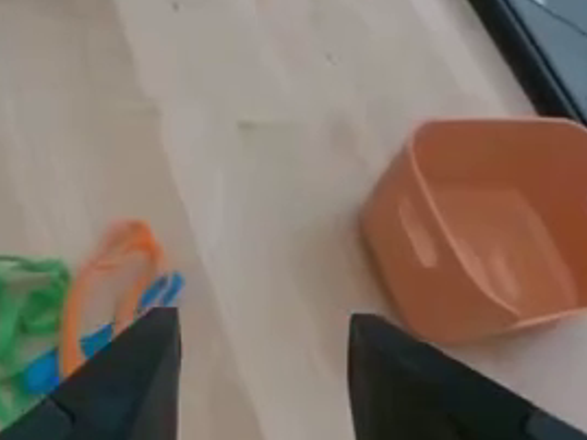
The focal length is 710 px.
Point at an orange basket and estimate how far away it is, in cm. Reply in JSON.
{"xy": [516, 240], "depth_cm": 40.6}
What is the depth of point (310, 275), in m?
0.336
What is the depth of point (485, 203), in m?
0.411
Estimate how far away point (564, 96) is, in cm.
48.5
